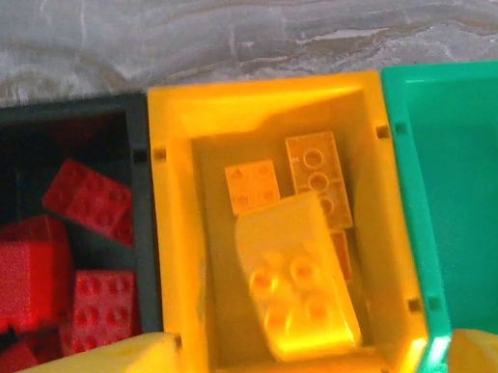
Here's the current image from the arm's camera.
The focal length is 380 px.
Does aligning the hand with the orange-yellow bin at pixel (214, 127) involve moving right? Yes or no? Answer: no
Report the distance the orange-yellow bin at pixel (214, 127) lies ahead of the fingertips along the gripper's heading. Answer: about 15.3 centimeters
